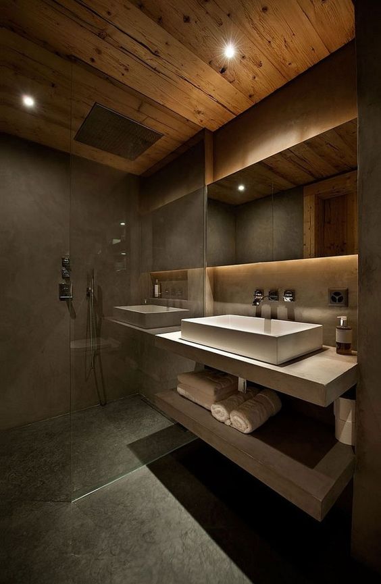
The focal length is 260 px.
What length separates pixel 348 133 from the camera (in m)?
1.41

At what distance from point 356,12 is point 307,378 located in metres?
1.61

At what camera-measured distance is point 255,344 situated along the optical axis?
125cm

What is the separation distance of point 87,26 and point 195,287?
1.77m

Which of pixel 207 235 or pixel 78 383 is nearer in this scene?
pixel 78 383

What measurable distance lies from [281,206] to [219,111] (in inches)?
37.7

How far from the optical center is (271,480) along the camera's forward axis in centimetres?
112

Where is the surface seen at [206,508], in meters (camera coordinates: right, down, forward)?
(0.09, 1.25, 1.51)

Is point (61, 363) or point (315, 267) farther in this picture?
point (61, 363)

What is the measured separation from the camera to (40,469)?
1.81 meters

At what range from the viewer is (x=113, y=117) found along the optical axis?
1.92m

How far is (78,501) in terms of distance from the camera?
5.16 feet

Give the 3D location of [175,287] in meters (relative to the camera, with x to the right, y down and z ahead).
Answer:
(-0.13, -0.04, 2.29)

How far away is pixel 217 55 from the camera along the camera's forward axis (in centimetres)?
156

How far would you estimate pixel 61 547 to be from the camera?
4.18ft

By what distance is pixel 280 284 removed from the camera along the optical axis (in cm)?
180

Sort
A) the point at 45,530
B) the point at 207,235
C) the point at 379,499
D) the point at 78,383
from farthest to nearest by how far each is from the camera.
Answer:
1. the point at 207,235
2. the point at 78,383
3. the point at 45,530
4. the point at 379,499

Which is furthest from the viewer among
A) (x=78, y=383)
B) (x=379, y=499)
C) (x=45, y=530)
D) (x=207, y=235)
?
(x=207, y=235)

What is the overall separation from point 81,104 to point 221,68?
98 cm

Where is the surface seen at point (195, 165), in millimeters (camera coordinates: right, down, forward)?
(45, -1119, 2309)

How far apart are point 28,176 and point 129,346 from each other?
1.77 metres

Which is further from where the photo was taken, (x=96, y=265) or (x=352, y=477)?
(x=96, y=265)

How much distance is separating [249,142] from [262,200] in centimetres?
48
